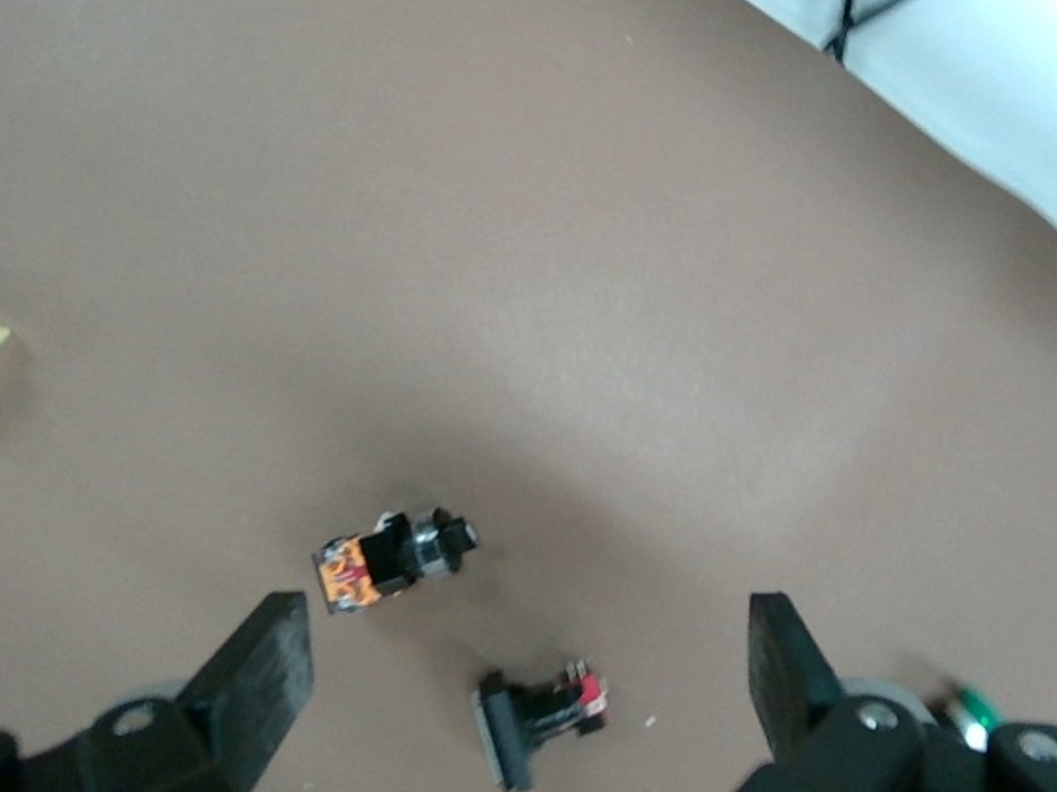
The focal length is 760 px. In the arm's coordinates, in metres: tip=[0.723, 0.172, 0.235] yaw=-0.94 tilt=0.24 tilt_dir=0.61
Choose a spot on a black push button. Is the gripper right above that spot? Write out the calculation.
Black push button: pixel (534, 722)
Where the gripper would land: (551, 514)
Offset right in the picture ≈ -0.009 m
Offset up in the picture ≈ -0.102 m
Picture right, in the arm's axes = (cos(yaw), sin(yaw)) = (cos(-0.94), sin(-0.94)) = (0.590, -0.808)
Picture up, in the arm's axes = (-sin(yaw), cos(yaw)) = (0.808, 0.590)
Move = offset right · picture right + offset up · picture up = -0.009 · (0.590, -0.808) + (-0.102) · (0.808, 0.590) = (-0.088, -0.053) m
New position = tip + move = (0.723, 0.172) + (-0.088, -0.053) = (0.635, 0.119) m
Length of the move = √((-0.088)² + (-0.053)²) = 0.103 m
Lined up (within 0.02 m)? 0.103 ≥ 0.02, so no
